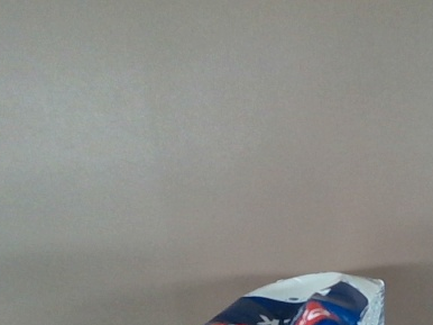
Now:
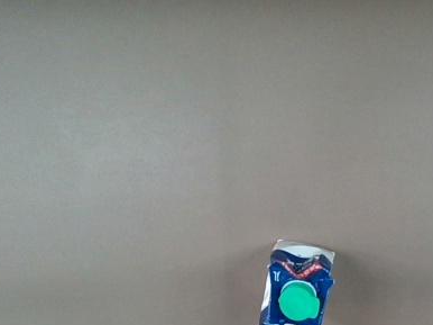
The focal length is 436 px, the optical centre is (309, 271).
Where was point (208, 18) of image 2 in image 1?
out of view
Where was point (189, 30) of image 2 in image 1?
out of view
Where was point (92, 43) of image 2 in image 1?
out of view
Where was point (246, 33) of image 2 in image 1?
out of view
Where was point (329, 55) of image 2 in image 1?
out of view
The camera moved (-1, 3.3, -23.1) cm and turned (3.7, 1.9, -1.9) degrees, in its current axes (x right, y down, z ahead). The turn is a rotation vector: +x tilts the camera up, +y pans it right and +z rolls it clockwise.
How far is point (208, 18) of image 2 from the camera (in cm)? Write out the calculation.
Match in image 1: out of view, so can't triangulate
Depth by eye ≈ 50.8 cm
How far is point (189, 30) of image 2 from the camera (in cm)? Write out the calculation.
Match in image 1: out of view, so can't triangulate
Depth by eye ≈ 51.1 cm
